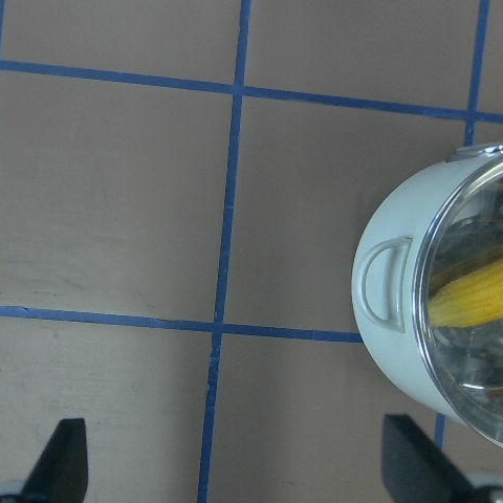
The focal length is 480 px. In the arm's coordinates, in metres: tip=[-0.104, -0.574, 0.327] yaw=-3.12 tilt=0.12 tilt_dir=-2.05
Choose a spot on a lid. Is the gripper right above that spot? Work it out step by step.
Lid: pixel (469, 266)
Where the gripper would land: (187, 310)
Gap right in the picture ≈ 0.260 m
Gap up in the picture ≈ 0.041 m
Picture right, in the arm's axes = (cos(yaw), sin(yaw)) = (cos(-3.12), sin(-3.12)) = (-1.000, -0.022)
Picture up, in the arm's axes = (-sin(yaw), cos(yaw)) = (0.022, -1.000)
Move = gap right × picture right + gap up × picture up = 0.260 × (-1.000, -0.022) + 0.041 × (0.022, -1.000) = (-0.259, -0.047) m
New position = tip + move = (-0.104, -0.574) + (-0.259, -0.047) = (-0.363, -0.621) m
Distance to move = √((-0.259)² + (-0.047)²) = 0.263 m
Lined up (within 0.02 m)? 0.263 ≥ 0.02, so no
